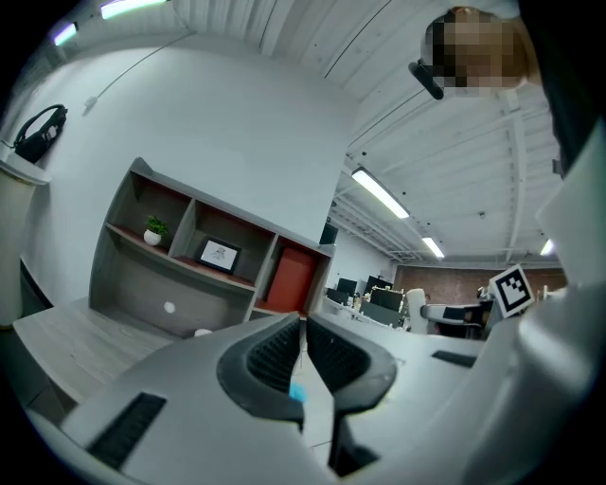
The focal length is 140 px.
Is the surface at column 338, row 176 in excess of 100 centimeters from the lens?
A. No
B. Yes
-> A
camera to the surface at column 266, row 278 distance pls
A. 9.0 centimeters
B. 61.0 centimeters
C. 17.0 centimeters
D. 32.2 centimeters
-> B
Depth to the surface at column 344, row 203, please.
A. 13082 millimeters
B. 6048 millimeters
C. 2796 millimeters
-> C
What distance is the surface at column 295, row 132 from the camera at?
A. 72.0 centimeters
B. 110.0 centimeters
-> A
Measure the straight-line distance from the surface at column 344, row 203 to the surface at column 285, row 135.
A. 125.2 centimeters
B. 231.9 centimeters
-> B
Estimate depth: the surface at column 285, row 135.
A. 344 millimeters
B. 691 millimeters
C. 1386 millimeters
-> B
